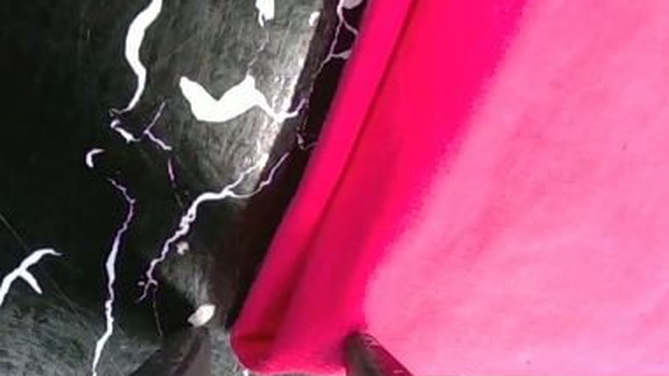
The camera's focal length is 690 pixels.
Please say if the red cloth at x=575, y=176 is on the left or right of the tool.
Right
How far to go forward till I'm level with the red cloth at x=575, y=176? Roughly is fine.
3cm
